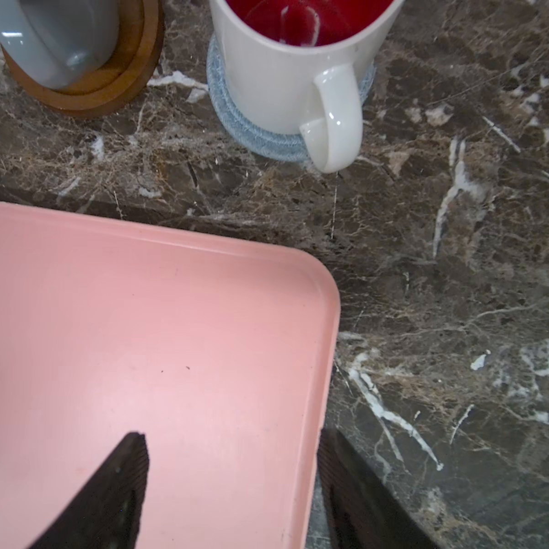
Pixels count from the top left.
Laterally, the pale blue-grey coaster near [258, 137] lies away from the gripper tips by 0.7 in to the right.
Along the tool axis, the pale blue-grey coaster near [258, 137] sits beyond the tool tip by 5.9 in.
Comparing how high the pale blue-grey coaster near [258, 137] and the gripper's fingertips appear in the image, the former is higher.
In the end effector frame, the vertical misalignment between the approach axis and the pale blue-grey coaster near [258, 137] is 2.8 in up.
